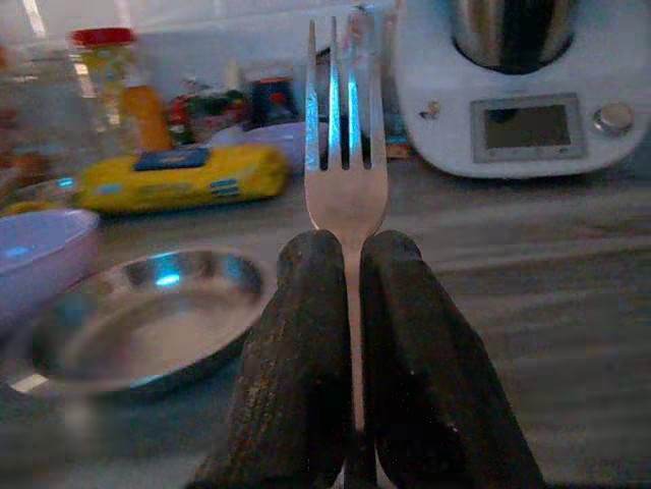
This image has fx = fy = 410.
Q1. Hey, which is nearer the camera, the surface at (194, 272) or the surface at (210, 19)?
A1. The surface at (194, 272)

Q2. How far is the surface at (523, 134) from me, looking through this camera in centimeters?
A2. 44.3 cm

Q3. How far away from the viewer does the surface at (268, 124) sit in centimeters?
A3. 68.8 cm

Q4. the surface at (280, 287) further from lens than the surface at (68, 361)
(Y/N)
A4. N

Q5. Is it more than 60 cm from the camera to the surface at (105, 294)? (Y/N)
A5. N

